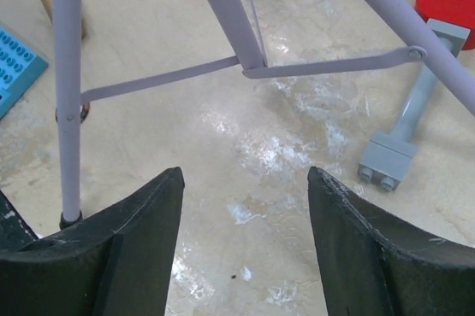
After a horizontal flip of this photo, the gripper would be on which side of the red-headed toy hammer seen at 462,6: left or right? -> right
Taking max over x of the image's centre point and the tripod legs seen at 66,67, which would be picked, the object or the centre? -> the centre
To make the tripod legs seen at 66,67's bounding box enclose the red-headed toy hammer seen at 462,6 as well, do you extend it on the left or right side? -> right
